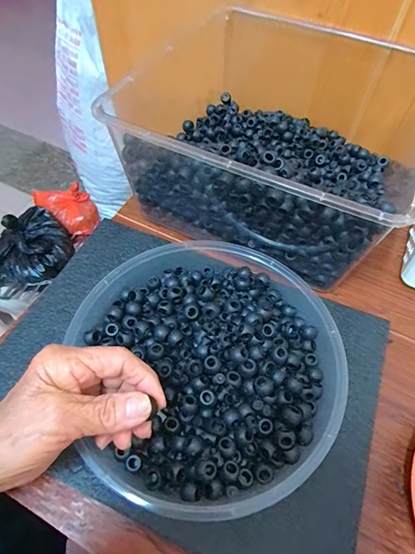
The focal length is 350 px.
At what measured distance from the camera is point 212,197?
340mm

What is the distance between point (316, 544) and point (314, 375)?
12.3cm

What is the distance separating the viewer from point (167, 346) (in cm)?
32.2

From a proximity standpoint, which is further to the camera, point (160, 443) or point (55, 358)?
point (160, 443)

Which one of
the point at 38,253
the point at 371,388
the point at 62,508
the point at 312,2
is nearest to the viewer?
the point at 62,508

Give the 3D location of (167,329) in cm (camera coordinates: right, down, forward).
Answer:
(-3.6, 4.8, 32.5)

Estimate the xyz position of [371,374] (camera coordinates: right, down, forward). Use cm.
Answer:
(15.3, 9.1, 32.9)

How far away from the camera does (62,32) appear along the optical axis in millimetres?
790

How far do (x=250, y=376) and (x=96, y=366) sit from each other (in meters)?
0.129

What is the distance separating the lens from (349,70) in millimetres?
466

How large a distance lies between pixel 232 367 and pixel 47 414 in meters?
0.149

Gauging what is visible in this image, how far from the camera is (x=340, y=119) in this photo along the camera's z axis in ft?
1.699

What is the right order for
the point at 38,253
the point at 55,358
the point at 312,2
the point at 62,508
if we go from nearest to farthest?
the point at 55,358 → the point at 62,508 → the point at 312,2 → the point at 38,253

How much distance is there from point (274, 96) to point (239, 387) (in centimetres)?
45.1

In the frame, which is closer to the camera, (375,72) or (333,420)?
(333,420)

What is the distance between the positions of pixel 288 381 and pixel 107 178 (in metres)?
0.918

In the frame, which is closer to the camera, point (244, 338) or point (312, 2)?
point (244, 338)

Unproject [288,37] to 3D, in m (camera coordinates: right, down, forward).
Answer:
(0.108, -0.321, 0.474)

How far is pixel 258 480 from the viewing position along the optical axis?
10.47 inches

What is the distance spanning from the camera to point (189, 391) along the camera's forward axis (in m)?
0.303

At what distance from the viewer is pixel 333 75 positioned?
0.480 metres

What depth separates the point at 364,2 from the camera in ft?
1.356

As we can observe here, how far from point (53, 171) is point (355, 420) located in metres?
1.355
